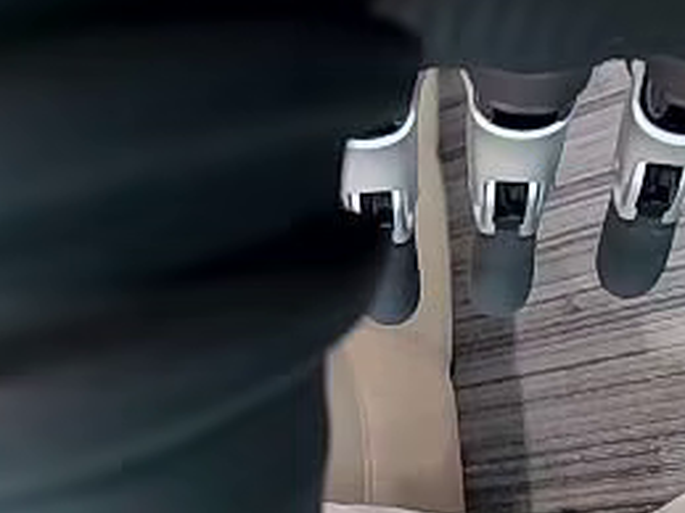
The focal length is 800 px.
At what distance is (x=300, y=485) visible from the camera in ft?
0.218

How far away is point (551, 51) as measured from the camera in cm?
9.3

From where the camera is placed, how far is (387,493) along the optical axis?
50.1cm

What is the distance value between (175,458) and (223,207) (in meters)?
0.018

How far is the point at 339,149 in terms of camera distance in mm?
66

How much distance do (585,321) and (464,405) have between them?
131 millimetres

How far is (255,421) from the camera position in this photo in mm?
62

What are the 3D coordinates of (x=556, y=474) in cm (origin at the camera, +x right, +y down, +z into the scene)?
(17.5, 17.8, 62.4)

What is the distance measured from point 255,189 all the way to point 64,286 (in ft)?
0.048

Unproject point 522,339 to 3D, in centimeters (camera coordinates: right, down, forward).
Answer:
(15.6, 7.2, 67.4)

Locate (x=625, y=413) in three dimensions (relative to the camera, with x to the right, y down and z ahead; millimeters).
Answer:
(225, 124, 604)

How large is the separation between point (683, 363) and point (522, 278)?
1.499 ft

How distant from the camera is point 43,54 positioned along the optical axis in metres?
0.049

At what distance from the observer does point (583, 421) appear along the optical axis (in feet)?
2.045

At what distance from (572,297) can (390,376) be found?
20.5cm

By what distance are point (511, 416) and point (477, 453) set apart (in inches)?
1.77

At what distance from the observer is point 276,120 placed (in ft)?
0.192

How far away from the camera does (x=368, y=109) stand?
6.7cm
